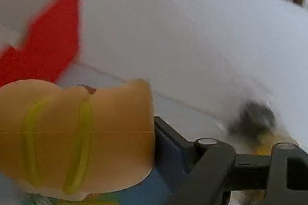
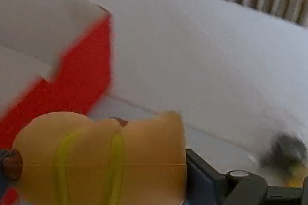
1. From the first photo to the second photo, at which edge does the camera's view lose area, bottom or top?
Bottom.
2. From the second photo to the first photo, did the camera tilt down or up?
Down.
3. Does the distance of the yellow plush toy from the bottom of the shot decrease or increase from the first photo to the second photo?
Decrease.
